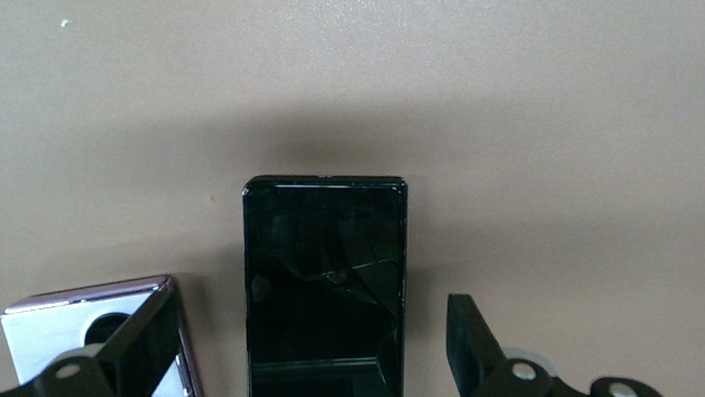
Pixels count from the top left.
- on the wrist cam picture how far up or down is the longer black slab phone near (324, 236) from where the fingers aim
[m] Answer in JSON. Count down as positive.
- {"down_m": -0.014}
- how far forward must the claw go to be level with the longer black slab phone
[m] Answer in JSON.
- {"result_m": 0.033}
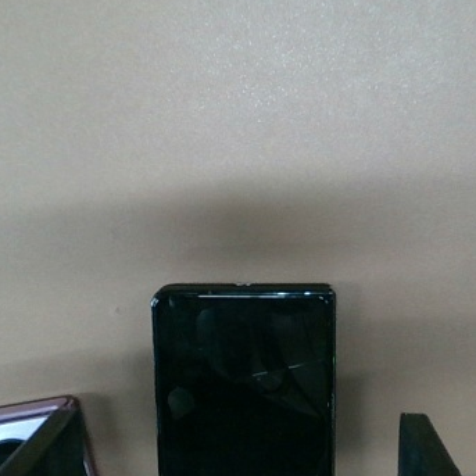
- on the wrist cam picture how far up or down is the longer black slab phone near (242, 350) from where the fingers aim
[m] Answer in JSON. Use signs: + is down.
- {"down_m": -0.009}
- how far forward must the claw go to be level with the longer black slab phone near (242, 350)
[m] Answer in JSON.
- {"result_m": 0.042}
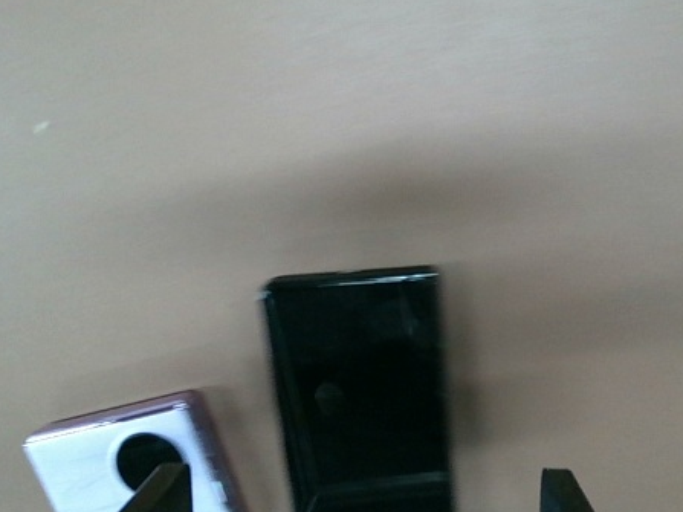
- on the wrist cam picture how far up or down is the black phone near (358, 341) from where the fingers aim
[m] Answer in JSON. Count down as positive.
- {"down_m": -0.023}
- how far forward must the claw go to be level with the black phone
[m] Answer in JSON.
- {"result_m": 0.070}
